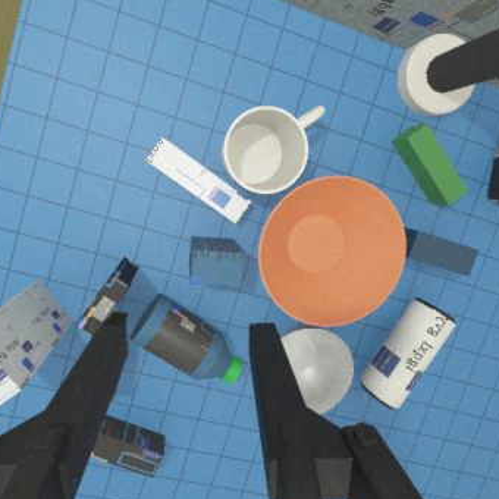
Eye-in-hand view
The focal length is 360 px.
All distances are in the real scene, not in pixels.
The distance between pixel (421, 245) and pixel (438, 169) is 9.2 centimetres.
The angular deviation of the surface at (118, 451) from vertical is 90°.
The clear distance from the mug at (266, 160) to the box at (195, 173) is 0.8 centimetres.
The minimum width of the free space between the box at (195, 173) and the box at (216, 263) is 2.2 centimetres.
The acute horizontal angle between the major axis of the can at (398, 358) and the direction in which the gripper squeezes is 57°.
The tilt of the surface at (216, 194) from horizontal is 0°.
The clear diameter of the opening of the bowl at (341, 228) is 16.1 centimetres.
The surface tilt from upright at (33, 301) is 0°.
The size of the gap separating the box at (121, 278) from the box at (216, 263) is 5.8 centimetres.
